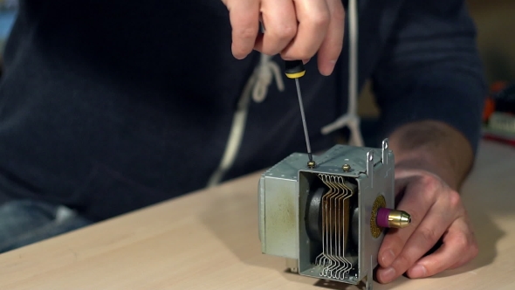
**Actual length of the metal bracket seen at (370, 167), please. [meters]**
0.026 metres

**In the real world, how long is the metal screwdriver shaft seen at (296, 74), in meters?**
0.084 metres

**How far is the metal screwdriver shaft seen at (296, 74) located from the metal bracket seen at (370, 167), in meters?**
0.098 metres

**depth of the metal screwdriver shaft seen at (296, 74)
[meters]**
0.754 metres

